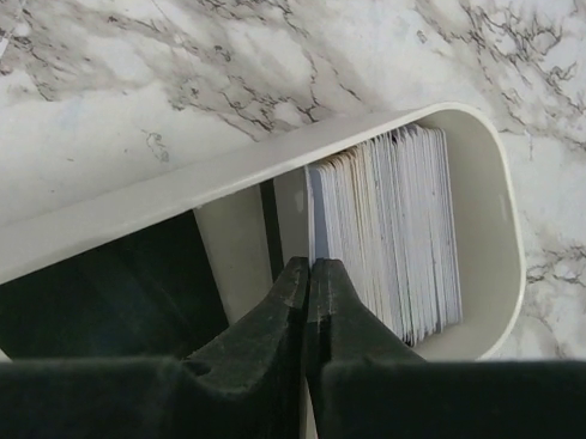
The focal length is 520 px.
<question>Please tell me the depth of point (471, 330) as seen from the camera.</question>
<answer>That's 21.4 cm.</answer>
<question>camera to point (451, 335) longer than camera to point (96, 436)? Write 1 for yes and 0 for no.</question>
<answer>1</answer>
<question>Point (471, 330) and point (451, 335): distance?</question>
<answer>0.9 cm or so.</answer>
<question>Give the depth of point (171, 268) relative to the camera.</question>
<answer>Depth: 21.1 cm.</answer>
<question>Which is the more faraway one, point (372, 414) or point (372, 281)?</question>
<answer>Point (372, 281) is farther.</answer>
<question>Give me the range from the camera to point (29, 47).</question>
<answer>I'd estimate 18.6 cm.</answer>
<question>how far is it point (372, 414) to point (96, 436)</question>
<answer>I'd say 1.6 cm.</answer>
